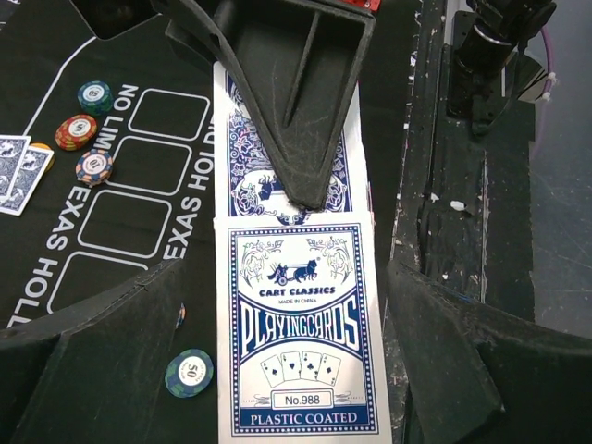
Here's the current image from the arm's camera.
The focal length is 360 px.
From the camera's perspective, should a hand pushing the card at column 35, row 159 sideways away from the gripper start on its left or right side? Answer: right
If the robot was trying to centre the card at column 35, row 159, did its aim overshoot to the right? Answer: yes
